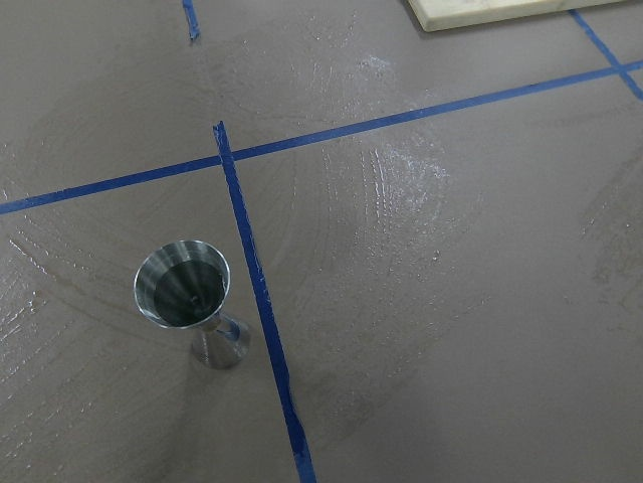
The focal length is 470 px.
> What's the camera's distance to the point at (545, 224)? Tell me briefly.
Estimated at 15.2 inches.
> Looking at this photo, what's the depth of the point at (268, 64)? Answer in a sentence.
It's roughly 18.2 inches from the lens.
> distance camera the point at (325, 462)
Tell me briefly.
12.0 inches from the camera.
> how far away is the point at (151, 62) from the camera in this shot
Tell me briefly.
Around 18.1 inches.
